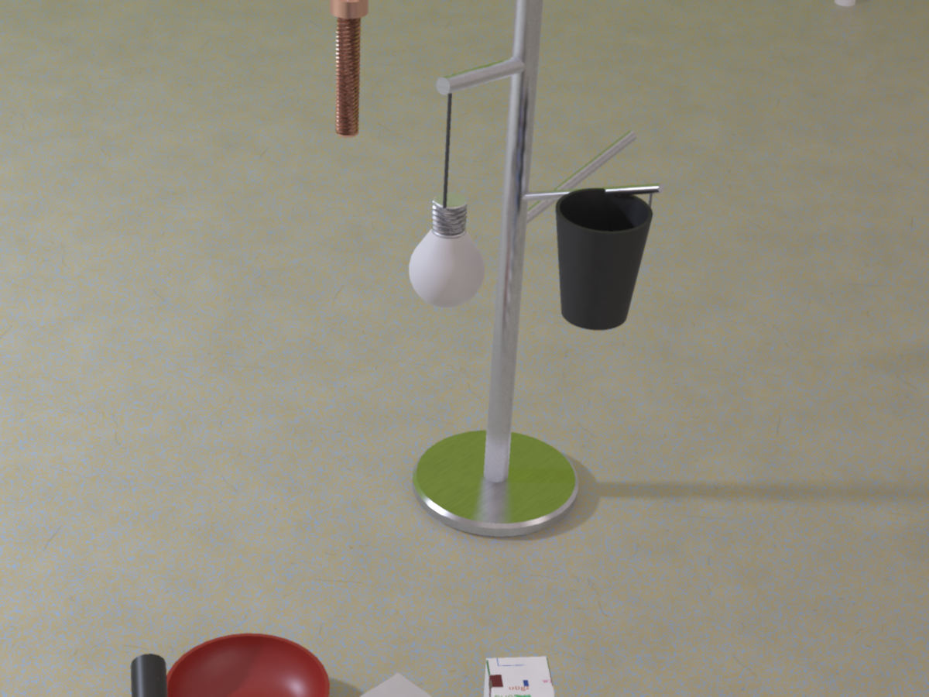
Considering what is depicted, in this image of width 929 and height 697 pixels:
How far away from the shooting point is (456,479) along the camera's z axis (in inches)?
61.37

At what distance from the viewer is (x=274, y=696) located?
1.339 m

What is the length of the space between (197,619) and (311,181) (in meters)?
0.744

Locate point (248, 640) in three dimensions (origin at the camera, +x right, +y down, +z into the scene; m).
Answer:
(-0.157, 0.212, 1.354)

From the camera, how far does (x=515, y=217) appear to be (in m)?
1.427

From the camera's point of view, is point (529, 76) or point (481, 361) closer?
point (529, 76)

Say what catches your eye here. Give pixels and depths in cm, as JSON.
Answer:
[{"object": "cup", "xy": [599, 255], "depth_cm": 131.7}]

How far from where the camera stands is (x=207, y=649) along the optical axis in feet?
4.411

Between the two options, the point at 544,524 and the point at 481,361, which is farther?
the point at 481,361

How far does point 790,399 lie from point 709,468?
14.6 centimetres

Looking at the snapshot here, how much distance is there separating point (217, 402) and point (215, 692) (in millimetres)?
386

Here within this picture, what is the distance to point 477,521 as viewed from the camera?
4.959ft

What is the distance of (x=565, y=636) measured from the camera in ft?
4.646

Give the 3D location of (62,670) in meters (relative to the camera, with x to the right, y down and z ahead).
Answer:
(-0.294, 0.235, 1.357)

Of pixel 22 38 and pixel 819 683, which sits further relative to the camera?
pixel 22 38

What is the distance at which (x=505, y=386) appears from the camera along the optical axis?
1.508m

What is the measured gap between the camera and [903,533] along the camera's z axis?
5.082ft

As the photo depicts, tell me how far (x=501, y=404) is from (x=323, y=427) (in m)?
0.199
